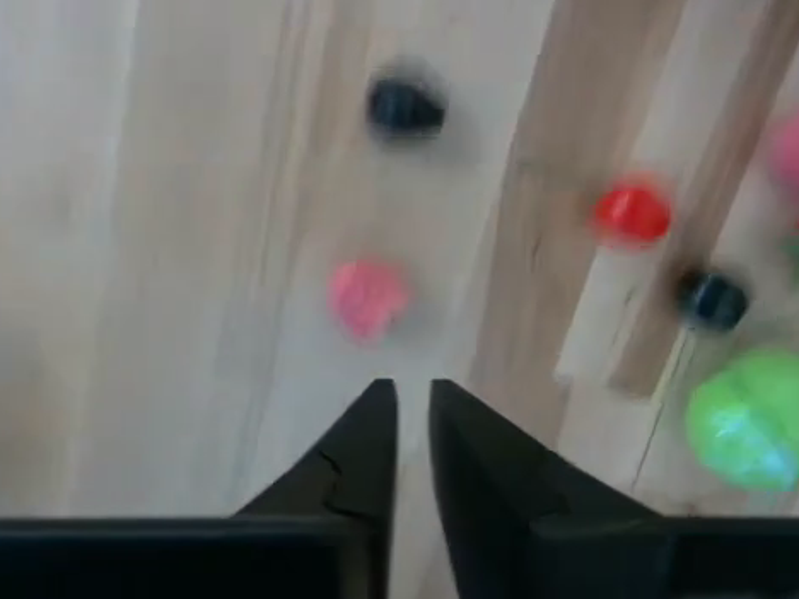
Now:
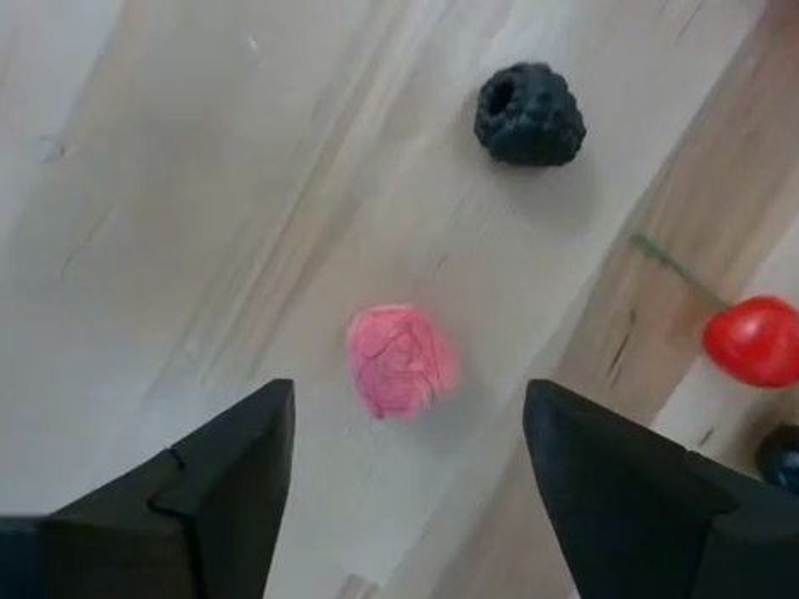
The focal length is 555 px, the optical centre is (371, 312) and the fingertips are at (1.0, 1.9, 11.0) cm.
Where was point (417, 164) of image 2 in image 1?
[344, 152]
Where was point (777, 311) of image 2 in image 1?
[637, 190]
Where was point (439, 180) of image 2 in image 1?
[362, 158]
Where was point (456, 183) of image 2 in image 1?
[375, 158]
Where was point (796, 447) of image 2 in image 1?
[696, 288]
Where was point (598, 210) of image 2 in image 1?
[485, 149]
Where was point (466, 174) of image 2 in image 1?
[381, 149]
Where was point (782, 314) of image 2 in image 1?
[641, 192]
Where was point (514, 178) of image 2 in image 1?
[414, 143]
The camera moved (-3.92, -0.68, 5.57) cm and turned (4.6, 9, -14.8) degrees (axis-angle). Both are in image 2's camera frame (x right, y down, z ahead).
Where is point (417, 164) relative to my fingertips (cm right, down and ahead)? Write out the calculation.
Same point in image 1: (344, 152)
Lens distortion: small
With the camera's turn undone = (344, 152) rotated by (-4.6, -9, 14.8) degrees = (294, 184)
Shift in x = 294 - 417 = -123 px
Pixels from centre = 294 - 371 = -77 px
Depth = (focal length * move right - pixels from centre * move ahead) / shift = (555 * (-3.92) - (-77) * 5.57) / (-123) = (-2175.6 - (-428.89)) / (-123) = -1746.71 / (-123) = 14.2 cm
Right of the camera = (x - centre x) * depth / focal length = (417 - 371) * 14.2 / 555 = 1.2 cm
Down from the camera = (y - centre y) * depth / focal length = (164 - 312) * 14.2 / 555 = -3.8 cm
Offset = (right, down, depth) - fingertips = (1.2, -3.8, 14.2) - (1.0, 1.9, 11.0) = (0.2, -5.7, 3.2) cm
Between the fingers? no
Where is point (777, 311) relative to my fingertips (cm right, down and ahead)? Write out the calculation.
Same point in image 1: (637, 190)
Lens distortion: small
With the camera's turn undone = (637, 190) rotated by (-4.6, -9, 14.8) degrees = (550, 297)
Shift in x = 550 - 777 = -227 px
Pixels from centre = 550 - 371 = 179 px
Depth = (focal length * move right - pixels from centre * move ahead) / shift = (555 * (-3.92) - 179 * 5.57) / (-227) = (-2175.6 - 997.03) / (-227) = -3172.63 / (-227) = 14.0 cm
Right of the camera ≈ 10.4 cm
Down from the camera ≈ 0.0 cm
Offset = (right, down, depth) - fingertips = (10.4, 0.0, 14.0) - (1.0, 1.9, 11.0) = (9.4, -1.9, 3.0) cm
Between the fingers? no
